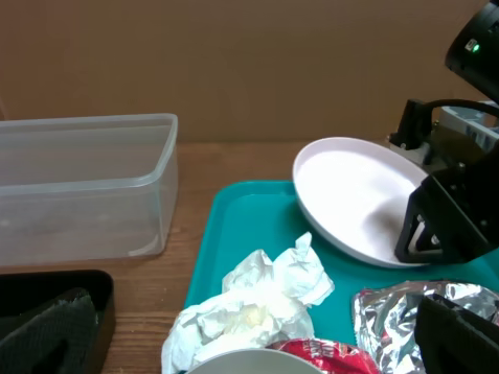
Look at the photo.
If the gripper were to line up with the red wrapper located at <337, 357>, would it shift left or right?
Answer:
Right.
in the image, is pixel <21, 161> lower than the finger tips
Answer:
No.
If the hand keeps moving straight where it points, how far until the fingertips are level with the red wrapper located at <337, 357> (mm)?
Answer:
87 mm.
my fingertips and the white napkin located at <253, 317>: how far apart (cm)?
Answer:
15.4 cm.
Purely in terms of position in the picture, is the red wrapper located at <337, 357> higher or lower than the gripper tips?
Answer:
Lower.
